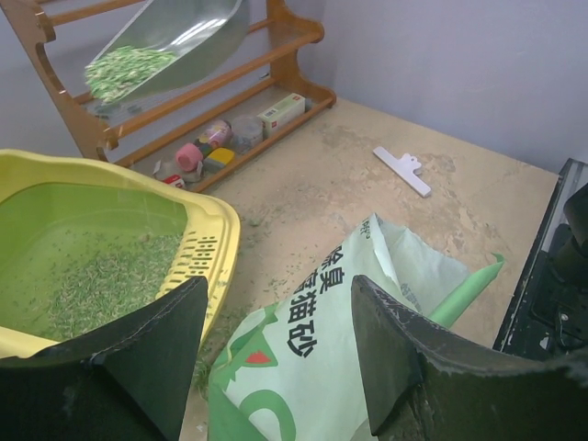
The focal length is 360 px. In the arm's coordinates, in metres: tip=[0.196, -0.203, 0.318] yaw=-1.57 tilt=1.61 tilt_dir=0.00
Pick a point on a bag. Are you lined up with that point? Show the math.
Bag: pixel (285, 383)
Spot straight below the gripper: (290, 404)
Gap right in the image ≈ -0.004 m
Gap up in the image ≈ 0.014 m
Image right, in the arm's axes = (cos(yaw), sin(yaw)) = (cos(-1.57), sin(-1.57)) = (0.001, -1.000)
Image up, in the arm's axes = (-sin(yaw), cos(yaw)) = (1.000, 0.001)
Move = gap right * image right + gap up * image up = -0.004 * (0.001, -1.000) + 0.014 * (1.000, 0.001) = (0.014, 0.004) m
New position = tip + move = (0.196, -0.203) + (0.014, 0.004) = (0.210, -0.199) m
Length of the move = sqrt(0.014^2 + 0.004^2) = 0.015 m
Lined up (within 0.02 m)? 0.015 < 0.02, so yes
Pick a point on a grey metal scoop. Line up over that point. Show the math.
Grey metal scoop: pixel (197, 46)
Spot straight below the gripper: (290, 404)
Gap right in the image ≈ -0.063 m
Gap up in the image ≈ 0.184 m
Image right, in the arm's axes = (cos(yaw), sin(yaw)) = (cos(-1.57), sin(-1.57)) = (0.001, -1.000)
Image up, in the arm's axes = (-sin(yaw), cos(yaw)) = (1.000, 0.001)
Move = gap right * image right + gap up * image up = -0.063 * (0.001, -1.000) + 0.184 * (1.000, 0.001) = (0.184, 0.063) m
New position = tip + move = (0.196, -0.203) + (0.184, 0.063) = (0.380, -0.140) m
Length of the move = sqrt(0.184^2 + 0.063^2) = 0.194 m
Lined up to begin with (within 0.02 m)? 0.194 >= 0.02, so no
